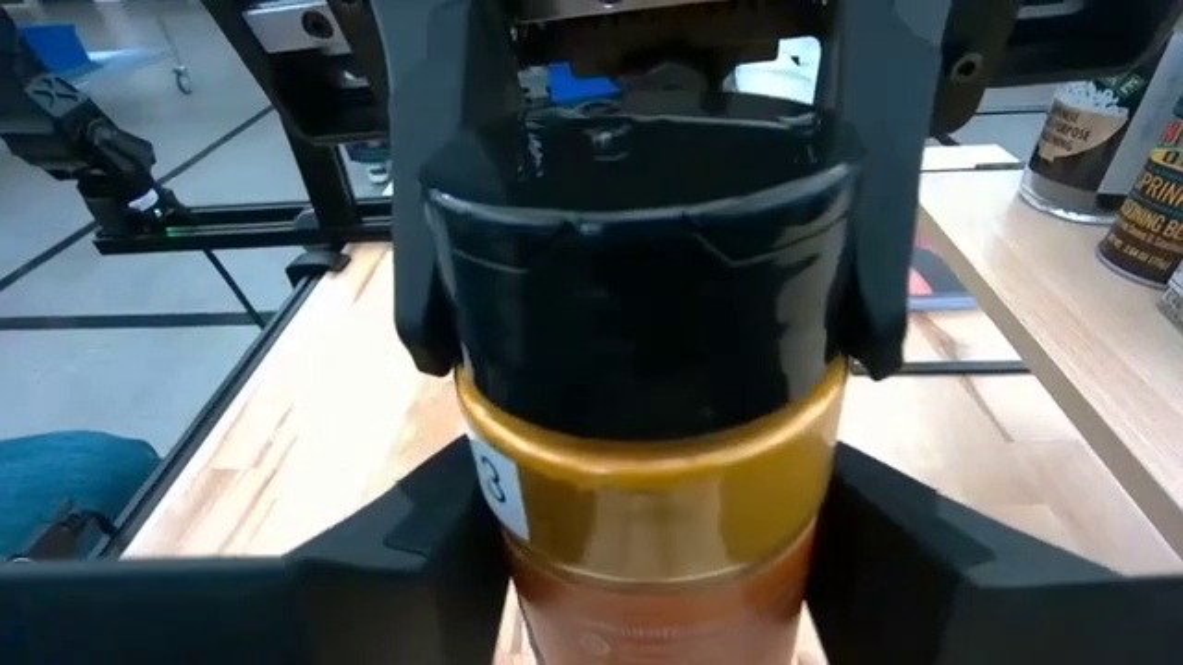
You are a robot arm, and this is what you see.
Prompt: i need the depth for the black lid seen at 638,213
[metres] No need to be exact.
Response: 0.05 metres

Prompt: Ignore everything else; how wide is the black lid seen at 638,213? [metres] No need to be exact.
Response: 0.04 metres

